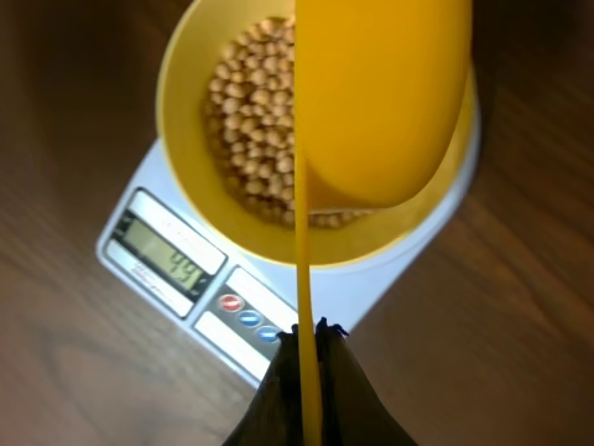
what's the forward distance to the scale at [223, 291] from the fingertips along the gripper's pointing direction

12.5 centimeters.

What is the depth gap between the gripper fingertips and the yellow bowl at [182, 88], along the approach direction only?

9.9 centimeters.

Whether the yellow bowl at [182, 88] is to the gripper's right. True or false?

False.

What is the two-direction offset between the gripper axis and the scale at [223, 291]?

4.6 centimeters left, 6.4 centimeters down.

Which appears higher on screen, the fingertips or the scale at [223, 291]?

The scale at [223, 291].

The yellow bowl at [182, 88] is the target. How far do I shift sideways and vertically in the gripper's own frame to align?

4.9 centimeters left, 5.2 centimeters up.

